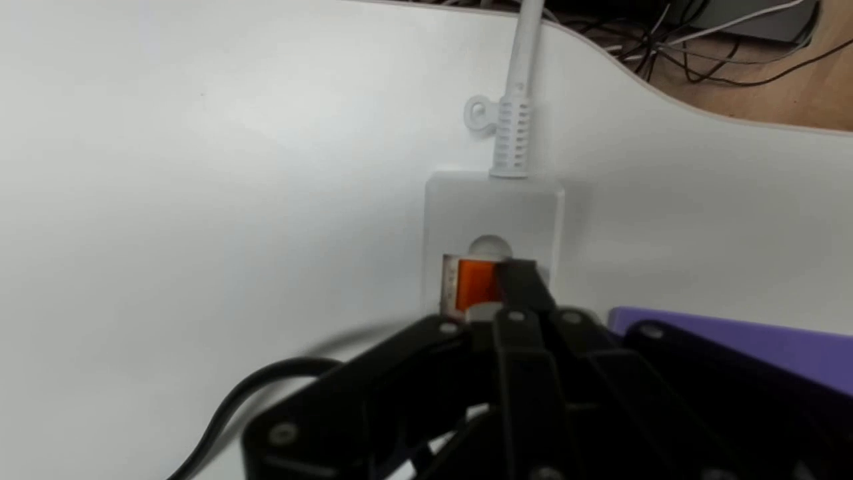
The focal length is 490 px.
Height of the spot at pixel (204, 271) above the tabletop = 0.000m.
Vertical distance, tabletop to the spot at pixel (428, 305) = 0.040m.
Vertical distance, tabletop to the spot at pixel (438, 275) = 0.041m.
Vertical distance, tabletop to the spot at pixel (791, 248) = 0.000m.
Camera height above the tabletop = 0.208m.
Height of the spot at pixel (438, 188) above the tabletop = 0.040m.
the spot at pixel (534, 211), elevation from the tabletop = 0.040m.
